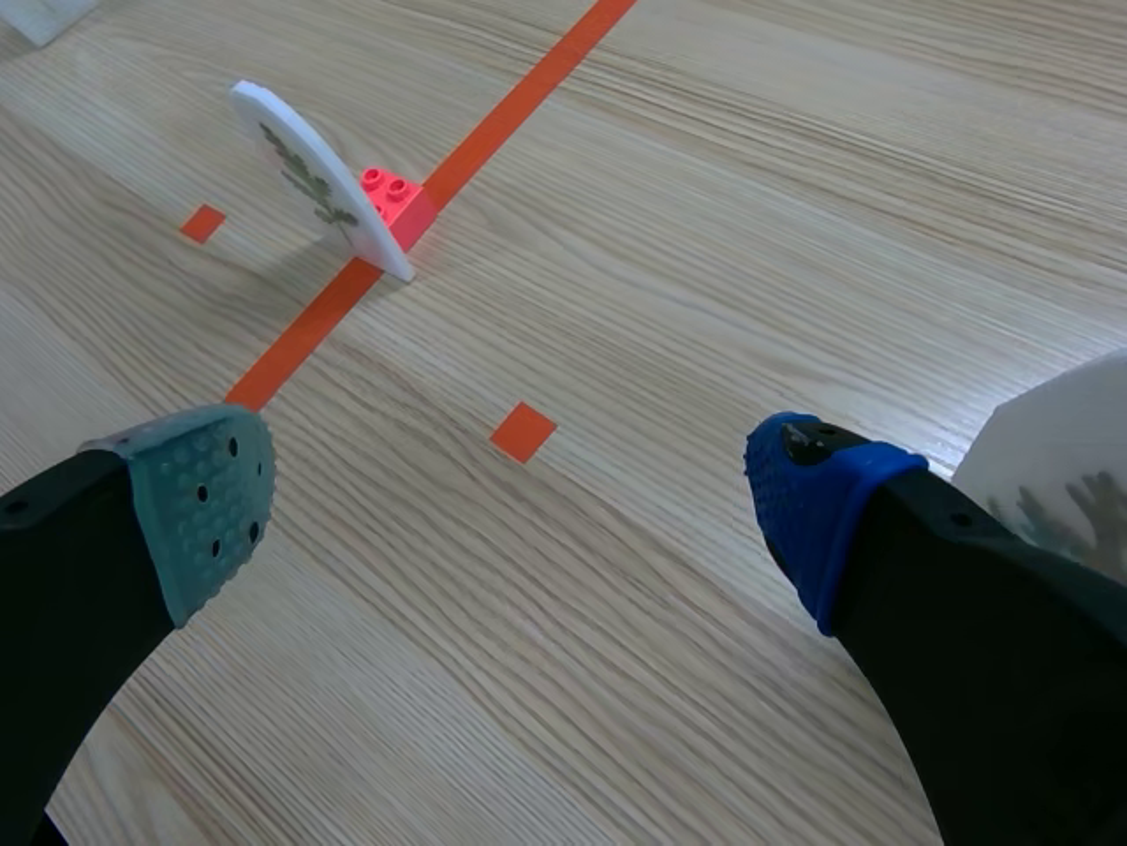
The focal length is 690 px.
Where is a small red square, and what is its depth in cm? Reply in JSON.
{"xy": [525, 427], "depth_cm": 27.4}
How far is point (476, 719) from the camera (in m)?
0.230
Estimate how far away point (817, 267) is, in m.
0.281
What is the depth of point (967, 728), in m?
0.075
